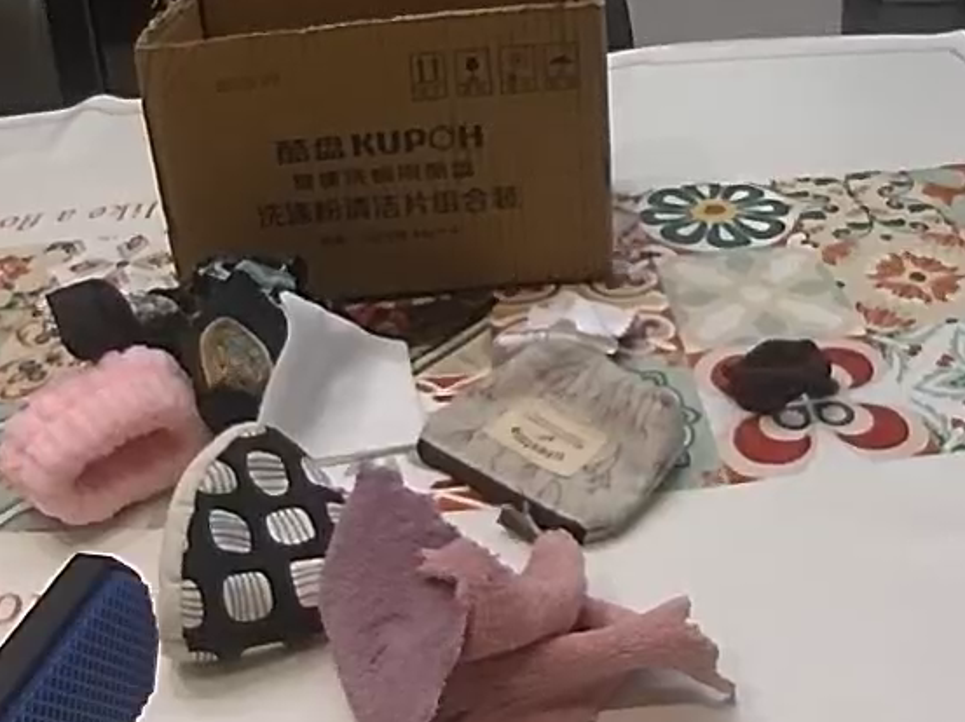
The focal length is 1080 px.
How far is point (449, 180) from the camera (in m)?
0.53
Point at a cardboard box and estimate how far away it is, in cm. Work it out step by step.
Location: (398, 128)
Edges: (153, 147), (607, 110)
Span in the image = sqrt((607 - 153)^2 + (147 - 110)^2) = 456 px
Actual span: about 22.8 cm
Depth = focal length * actual span / span in the image = 1080 * 22.8 / 456 = 54.0 cm
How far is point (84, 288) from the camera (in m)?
0.43
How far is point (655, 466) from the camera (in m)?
0.41
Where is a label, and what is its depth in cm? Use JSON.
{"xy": [562, 443], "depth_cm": 43.1}
